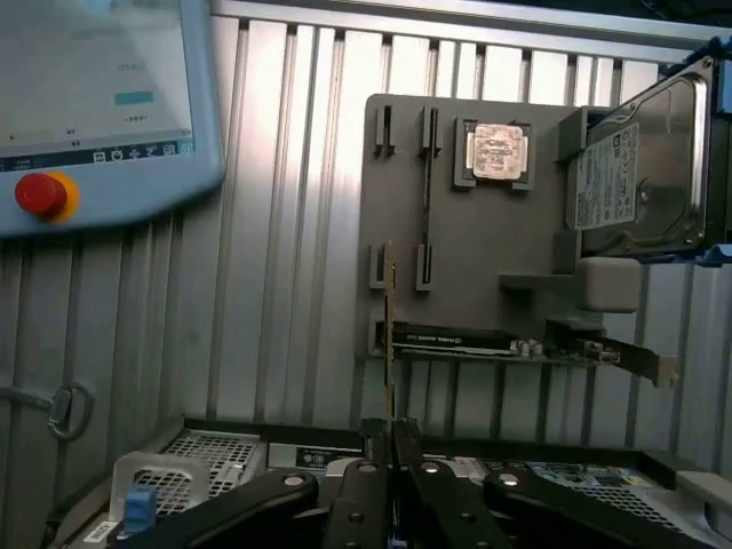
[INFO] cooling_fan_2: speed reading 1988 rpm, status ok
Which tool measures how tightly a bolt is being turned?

A torque wrench

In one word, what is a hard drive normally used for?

Storage

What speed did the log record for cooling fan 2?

The log recorded a speed of 1988 rpm.

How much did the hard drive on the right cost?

Can't tell from the photo

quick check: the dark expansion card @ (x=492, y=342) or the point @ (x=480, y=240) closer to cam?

The dark expansion card.

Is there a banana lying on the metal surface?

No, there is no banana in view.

